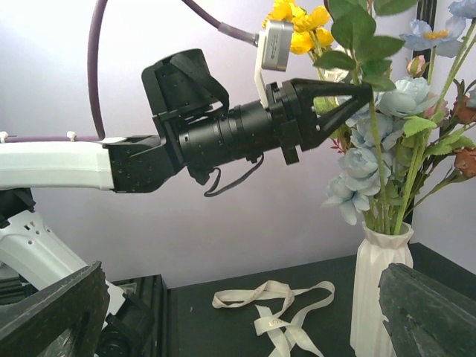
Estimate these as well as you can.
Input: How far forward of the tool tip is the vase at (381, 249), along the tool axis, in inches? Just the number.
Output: 10.7
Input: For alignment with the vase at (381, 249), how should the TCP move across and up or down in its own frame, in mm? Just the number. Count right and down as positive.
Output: [209, 209]
